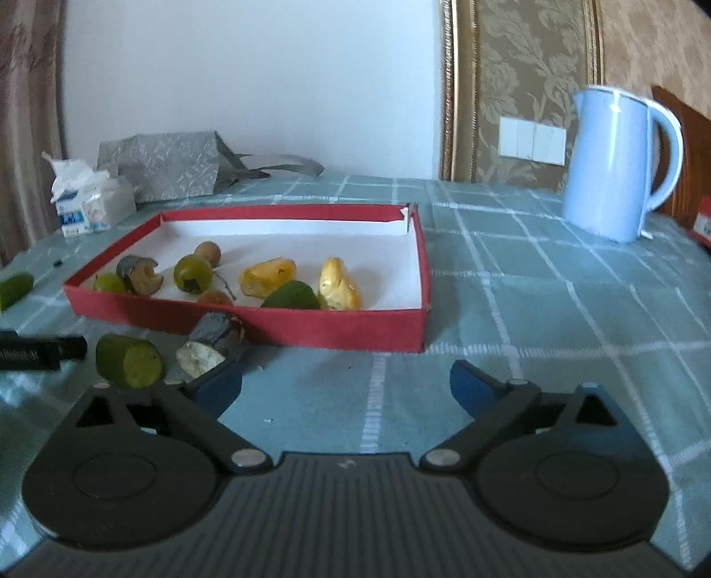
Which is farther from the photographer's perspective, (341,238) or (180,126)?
(180,126)

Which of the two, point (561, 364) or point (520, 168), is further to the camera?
point (520, 168)

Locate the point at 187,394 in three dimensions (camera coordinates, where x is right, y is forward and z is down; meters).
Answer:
(-0.048, 0.089, 0.034)

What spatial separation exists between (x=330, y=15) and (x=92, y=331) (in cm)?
81.7

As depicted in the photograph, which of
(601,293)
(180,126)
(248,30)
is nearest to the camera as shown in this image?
(601,293)

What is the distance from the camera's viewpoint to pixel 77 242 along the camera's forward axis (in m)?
0.41

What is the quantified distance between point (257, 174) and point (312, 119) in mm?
235

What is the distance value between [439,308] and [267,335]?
13.2 cm

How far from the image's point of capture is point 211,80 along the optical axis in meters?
0.72

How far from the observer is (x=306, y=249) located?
1.120 ft

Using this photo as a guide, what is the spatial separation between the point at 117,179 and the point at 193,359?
0.47 m

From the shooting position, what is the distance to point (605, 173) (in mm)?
366

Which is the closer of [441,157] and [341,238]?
[341,238]

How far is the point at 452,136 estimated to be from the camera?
640mm

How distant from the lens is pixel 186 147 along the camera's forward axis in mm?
514

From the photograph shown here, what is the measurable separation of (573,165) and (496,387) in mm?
511

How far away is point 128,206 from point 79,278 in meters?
0.31

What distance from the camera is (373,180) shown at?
1.984 feet

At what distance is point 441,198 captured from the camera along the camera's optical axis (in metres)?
0.51

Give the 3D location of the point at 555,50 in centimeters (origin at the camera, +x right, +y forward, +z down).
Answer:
(47.9, 50.2, -52.8)

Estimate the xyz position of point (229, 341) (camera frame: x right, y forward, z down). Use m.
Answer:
(-0.068, 0.184, 0.035)

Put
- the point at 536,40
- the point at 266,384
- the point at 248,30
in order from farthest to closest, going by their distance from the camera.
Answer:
1. the point at 248,30
2. the point at 536,40
3. the point at 266,384

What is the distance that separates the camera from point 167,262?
327mm
